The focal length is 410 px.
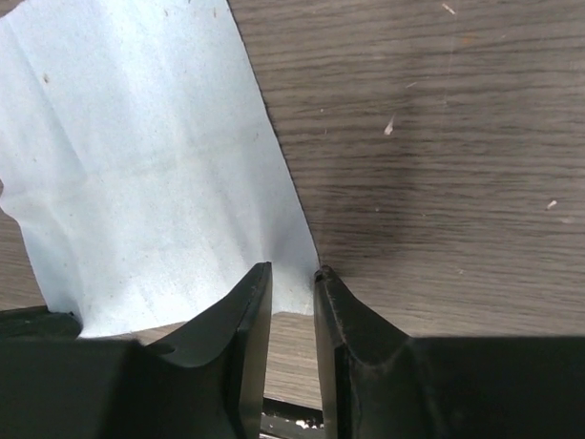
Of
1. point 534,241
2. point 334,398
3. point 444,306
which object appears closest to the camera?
point 334,398

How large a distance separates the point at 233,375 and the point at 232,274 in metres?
0.097

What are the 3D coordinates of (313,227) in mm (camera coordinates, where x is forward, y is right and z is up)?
(142, 7, -3)

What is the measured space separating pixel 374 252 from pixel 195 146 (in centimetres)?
7.1

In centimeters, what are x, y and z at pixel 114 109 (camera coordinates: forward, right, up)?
(14.8, -6.3, 3.9)

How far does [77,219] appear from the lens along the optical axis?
0.182m

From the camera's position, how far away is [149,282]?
0.600 feet

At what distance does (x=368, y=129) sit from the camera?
0.395 ft

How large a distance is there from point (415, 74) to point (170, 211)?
10.2 centimetres

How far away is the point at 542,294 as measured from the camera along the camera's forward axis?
0.124m

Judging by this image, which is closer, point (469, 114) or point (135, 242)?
point (469, 114)

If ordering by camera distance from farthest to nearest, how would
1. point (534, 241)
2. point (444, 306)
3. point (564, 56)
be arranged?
point (444, 306) → point (534, 241) → point (564, 56)

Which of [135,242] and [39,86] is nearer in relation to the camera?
[39,86]

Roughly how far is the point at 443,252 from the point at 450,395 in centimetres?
10.4

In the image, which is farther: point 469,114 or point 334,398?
point 469,114

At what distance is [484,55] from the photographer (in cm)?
10.2

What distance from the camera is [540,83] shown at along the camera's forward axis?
10.1cm

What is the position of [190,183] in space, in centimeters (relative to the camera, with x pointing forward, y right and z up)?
(15.2, -3.7, 1.3)

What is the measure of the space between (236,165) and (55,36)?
0.253 ft

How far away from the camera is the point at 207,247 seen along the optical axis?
0.536 feet

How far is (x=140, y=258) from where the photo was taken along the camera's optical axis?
0.589 feet

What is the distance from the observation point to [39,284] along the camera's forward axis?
208 mm

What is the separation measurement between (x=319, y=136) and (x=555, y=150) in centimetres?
6.4
